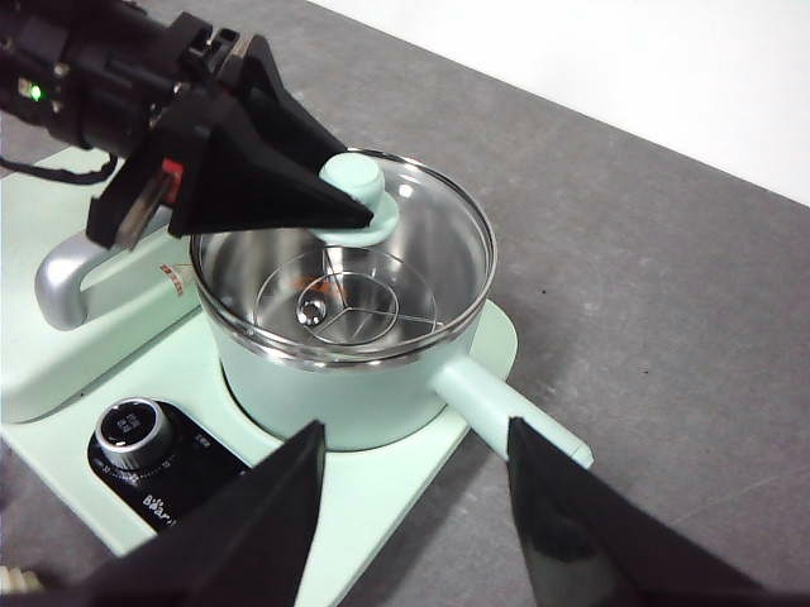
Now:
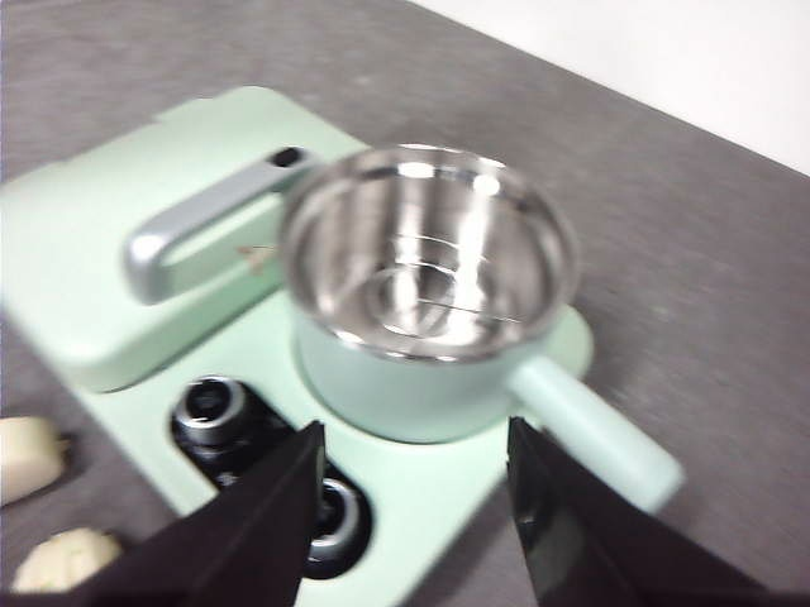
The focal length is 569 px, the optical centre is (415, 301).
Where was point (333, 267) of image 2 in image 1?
[258, 281]
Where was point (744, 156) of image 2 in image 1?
[666, 155]
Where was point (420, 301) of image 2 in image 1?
[348, 310]
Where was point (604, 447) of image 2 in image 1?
hidden
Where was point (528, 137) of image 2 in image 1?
[459, 145]
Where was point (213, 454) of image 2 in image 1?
[137, 478]
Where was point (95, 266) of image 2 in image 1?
[11, 292]
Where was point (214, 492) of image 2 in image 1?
[142, 516]
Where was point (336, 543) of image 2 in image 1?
hidden
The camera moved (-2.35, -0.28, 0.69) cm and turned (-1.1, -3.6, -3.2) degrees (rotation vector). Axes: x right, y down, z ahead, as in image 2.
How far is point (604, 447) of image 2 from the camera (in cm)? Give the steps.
In image 1: hidden, so can't triangulate
Estimated depth ≈ 25.5 cm
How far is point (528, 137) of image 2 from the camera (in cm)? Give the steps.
In image 1: (459, 145)
Lens distortion: small
Without the rotation = (459, 145) rotated by (1.1, 3.6, 3.2) degrees = (505, 136)
Disparity in x = 505 - 528 = -23 px
Pixels from centre = 505 - 415 = 90 px
Depth = (focal length * move right - pixels from centre * move ahead) / disparity = (569 * (-2.35) - 90 * 0.69) / (-23) = (-1337.15 - 62.1) / (-23) = -1399.25 / (-23) = 60.8 cm
